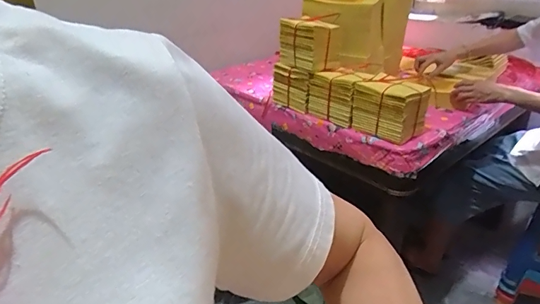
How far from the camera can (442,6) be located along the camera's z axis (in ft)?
6.903

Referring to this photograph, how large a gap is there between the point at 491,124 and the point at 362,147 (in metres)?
0.634

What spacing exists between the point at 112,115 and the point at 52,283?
69 millimetres

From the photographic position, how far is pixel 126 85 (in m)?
0.177

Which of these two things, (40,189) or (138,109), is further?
(138,109)

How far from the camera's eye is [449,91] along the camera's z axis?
4.315 feet

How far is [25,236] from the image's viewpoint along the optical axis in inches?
5.29

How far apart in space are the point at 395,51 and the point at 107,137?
4.740ft

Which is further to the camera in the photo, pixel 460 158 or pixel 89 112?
pixel 460 158

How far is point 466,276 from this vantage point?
1.723 m

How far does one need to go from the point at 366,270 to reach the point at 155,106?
0.196 m

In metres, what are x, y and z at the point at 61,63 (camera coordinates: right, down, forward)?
(-0.086, -0.036, 0.166)

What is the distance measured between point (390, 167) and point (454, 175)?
602 mm

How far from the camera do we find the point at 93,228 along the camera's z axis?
0.492 feet

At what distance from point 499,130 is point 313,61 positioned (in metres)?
0.912

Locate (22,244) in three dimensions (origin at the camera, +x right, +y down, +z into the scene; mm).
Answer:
(-82, 31, 134)

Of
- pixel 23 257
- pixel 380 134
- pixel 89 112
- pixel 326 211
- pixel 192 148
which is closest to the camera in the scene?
pixel 23 257

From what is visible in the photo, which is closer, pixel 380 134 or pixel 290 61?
pixel 380 134

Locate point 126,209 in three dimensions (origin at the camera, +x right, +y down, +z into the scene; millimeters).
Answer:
(-57, 23, 160)

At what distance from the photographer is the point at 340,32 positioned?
1260 millimetres

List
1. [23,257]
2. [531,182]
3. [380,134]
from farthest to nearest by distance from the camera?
[531,182] > [380,134] > [23,257]

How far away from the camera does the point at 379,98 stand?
1093mm

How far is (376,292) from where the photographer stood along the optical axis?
282mm
